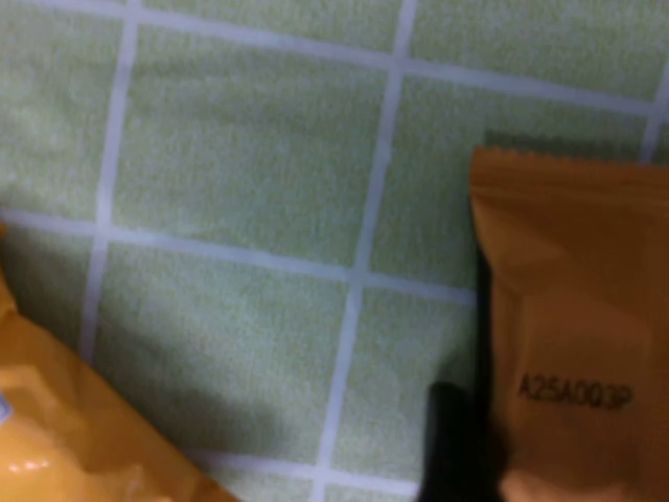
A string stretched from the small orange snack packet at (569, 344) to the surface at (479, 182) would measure 0.03 m.
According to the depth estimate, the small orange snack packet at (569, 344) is 0.11 m from the camera.
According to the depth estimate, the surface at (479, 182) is 0.11 m from the camera.
